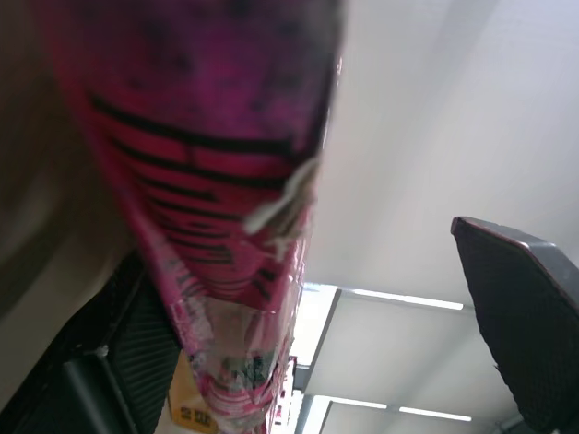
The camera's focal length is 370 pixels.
Operator: Distance from camera to point [248, 351]: does it exceed 0.13 m? (Y/N)
Robot: N.
Operator: Estimate the distance between the camera and point [551, 335].
Robot: From where the picture was taken, point [551, 335] is about 0.063 m away.
Operator: Find the depth of point [483, 246].
Robot: From the lens, point [483, 246] is about 0.085 m away.
Operator: Give the depth of point [550, 339] relative to the camera.
Robot: The depth of point [550, 339] is 0.064 m.
Operator: What distance is point [218, 257] from the camera at?
Robot: In camera coordinates, point [218, 257] has a depth of 0.061 m.
Operator: What's the distance from my viewpoint to point [220, 262]?
Robot: The camera is separated from point [220, 262] by 0.061 m.
